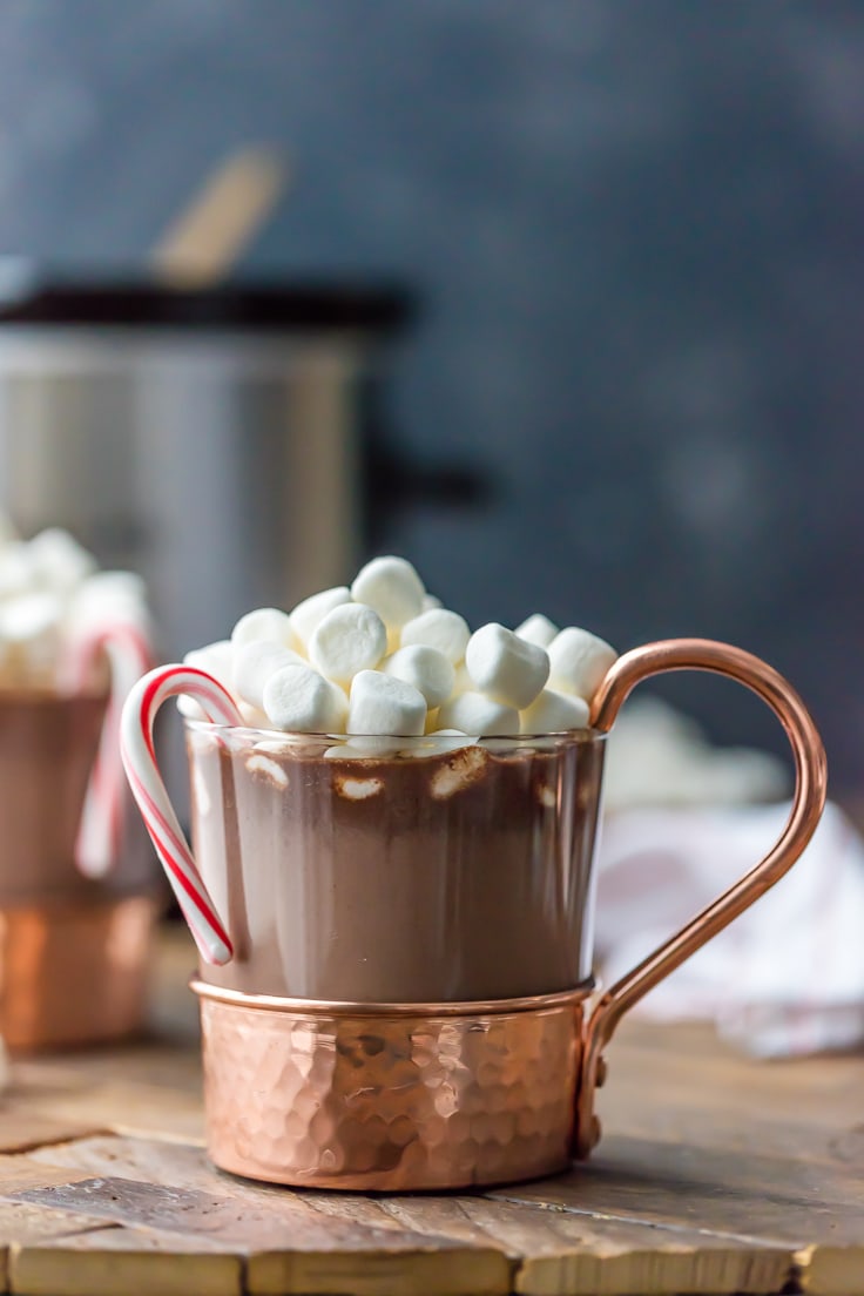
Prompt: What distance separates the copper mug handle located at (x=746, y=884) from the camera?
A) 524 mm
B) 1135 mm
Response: A)

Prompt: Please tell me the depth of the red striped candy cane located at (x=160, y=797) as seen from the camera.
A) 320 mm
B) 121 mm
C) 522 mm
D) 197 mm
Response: C)

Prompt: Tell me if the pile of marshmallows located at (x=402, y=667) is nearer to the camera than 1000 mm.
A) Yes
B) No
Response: A)

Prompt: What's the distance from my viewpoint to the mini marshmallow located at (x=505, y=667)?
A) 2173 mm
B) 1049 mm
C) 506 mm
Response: C)

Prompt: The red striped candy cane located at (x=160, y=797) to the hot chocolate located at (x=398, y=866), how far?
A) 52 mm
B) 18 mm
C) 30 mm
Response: A)

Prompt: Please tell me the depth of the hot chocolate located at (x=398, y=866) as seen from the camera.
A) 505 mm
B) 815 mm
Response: A)

